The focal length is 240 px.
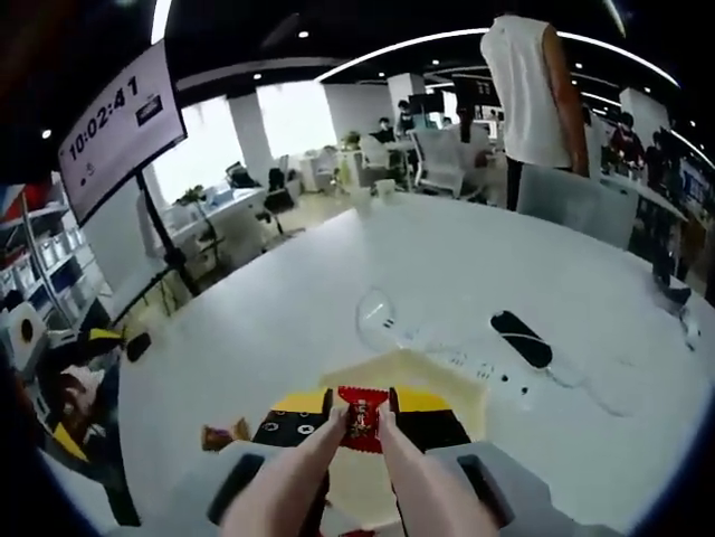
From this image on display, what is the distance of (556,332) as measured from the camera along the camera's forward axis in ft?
0.900

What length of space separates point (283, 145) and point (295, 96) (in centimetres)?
126.7

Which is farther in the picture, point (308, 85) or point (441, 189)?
point (308, 85)

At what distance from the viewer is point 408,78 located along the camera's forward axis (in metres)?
4.382

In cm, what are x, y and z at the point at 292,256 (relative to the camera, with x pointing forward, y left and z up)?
(64.1, 19.5, 5.7)

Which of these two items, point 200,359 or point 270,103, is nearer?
point 200,359

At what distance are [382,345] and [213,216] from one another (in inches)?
79.02

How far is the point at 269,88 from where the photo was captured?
11.641ft

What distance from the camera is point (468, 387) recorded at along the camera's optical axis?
0.230m

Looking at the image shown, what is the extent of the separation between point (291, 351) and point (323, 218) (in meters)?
2.948

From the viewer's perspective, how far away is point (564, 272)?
37.3 cm

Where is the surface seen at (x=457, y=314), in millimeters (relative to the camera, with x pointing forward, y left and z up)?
(359, -155, -61)

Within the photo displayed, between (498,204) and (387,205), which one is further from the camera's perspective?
(498,204)

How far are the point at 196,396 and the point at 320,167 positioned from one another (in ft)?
15.171

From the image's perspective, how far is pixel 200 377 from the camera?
329mm

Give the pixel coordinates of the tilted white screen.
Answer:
[120, 118]

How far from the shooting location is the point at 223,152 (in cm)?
353.6

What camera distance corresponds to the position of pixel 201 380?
12.67 inches
